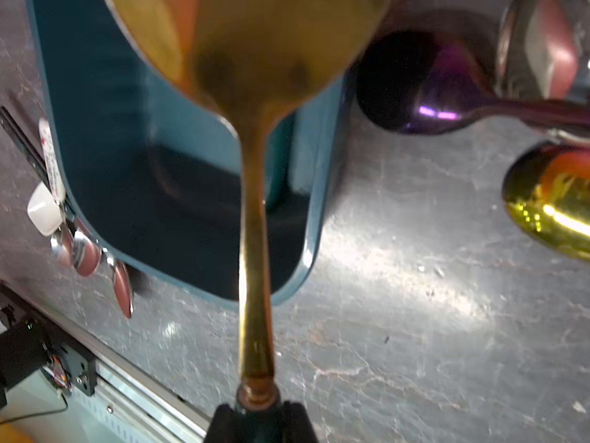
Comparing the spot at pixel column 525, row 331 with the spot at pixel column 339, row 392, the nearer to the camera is the spot at pixel column 525, row 331.
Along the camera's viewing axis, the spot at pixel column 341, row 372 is 24.7 cm out.
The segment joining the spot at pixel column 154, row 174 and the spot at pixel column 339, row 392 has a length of 19.3 cm.
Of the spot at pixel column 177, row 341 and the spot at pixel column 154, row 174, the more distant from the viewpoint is the spot at pixel column 177, row 341.
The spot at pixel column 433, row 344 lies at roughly 21.1 cm from the camera.
